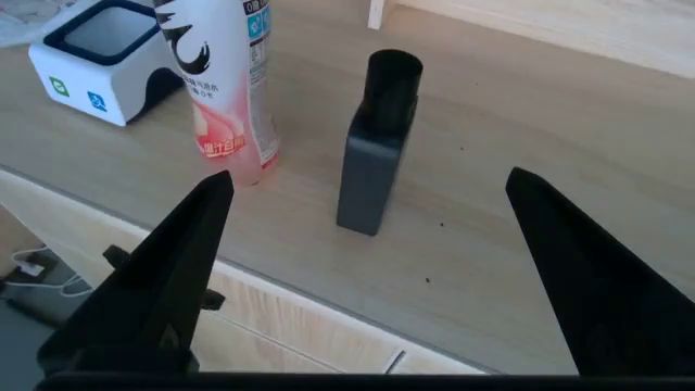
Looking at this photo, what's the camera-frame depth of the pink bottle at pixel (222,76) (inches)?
9.5 in

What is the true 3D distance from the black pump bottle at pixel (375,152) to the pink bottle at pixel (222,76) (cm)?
11.7 cm

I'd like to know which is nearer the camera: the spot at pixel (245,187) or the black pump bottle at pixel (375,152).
the black pump bottle at pixel (375,152)

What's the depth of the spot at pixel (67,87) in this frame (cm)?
33.9 cm

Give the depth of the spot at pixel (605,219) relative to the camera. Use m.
0.344 m

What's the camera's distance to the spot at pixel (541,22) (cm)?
50.3 cm

